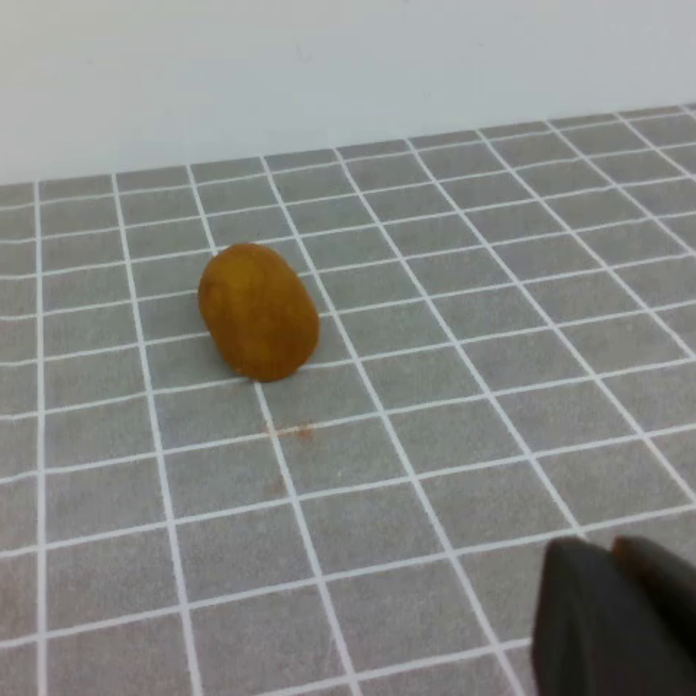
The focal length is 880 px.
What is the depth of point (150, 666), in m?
0.30
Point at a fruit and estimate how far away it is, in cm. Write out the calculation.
Pixel: (258, 311)
Edge pixels: (210, 336), (305, 288)
Span in pixels = √((305 − 210)² + (336 − 288)²) = 106 px
Actual span ≈ 5.0 cm
Distance = focal length × actual span ÷ span in pixels = 880 × 5.0 ÷ 106 = 41.5 cm
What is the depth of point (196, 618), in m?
0.31
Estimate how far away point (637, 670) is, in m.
0.08
